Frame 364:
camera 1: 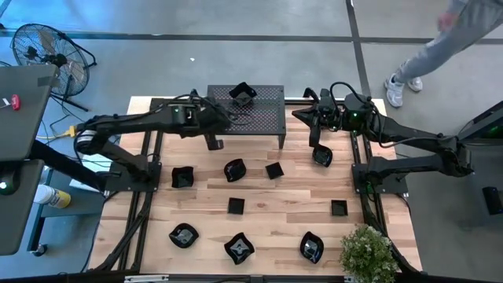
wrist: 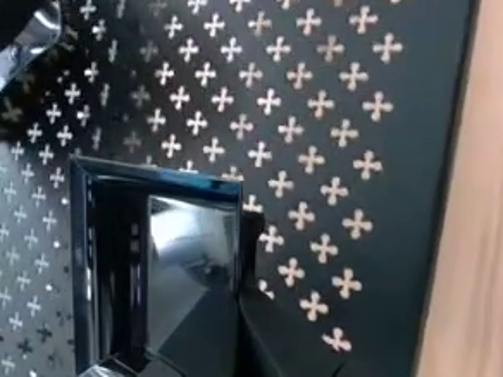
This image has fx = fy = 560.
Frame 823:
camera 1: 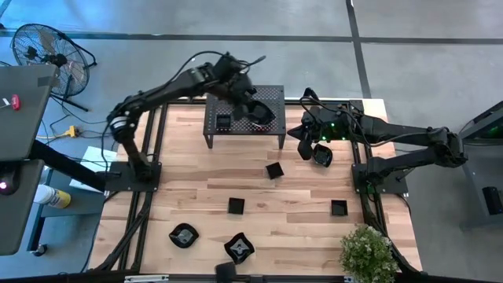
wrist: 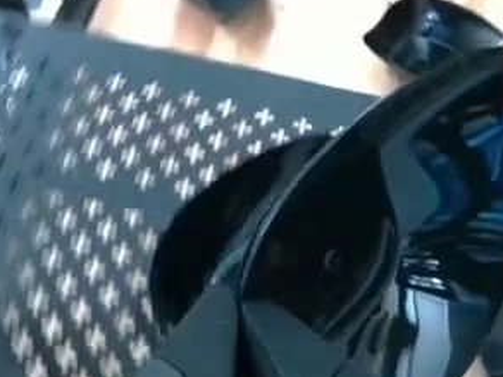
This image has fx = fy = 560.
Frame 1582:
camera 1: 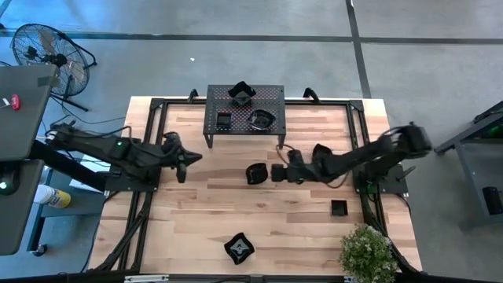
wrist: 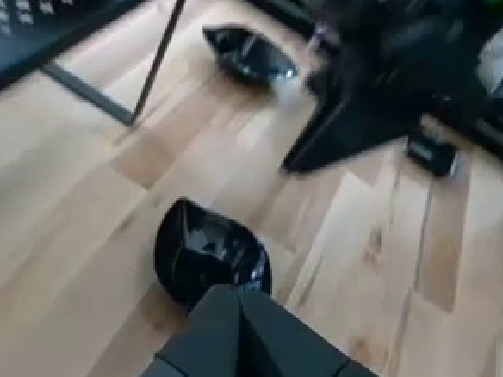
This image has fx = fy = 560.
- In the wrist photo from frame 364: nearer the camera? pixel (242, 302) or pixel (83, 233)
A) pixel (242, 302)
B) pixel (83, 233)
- A)
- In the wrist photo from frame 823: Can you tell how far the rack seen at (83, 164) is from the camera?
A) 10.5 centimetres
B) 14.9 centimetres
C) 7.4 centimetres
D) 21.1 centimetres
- D)
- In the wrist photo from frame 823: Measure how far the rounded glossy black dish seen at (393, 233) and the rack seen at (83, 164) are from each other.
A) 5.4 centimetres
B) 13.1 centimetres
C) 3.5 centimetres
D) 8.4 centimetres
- B)
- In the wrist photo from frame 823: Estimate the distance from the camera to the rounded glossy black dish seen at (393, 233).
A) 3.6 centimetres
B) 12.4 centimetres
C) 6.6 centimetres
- B)
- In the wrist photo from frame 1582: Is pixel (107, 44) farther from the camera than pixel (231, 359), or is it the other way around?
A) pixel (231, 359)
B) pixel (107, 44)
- B)
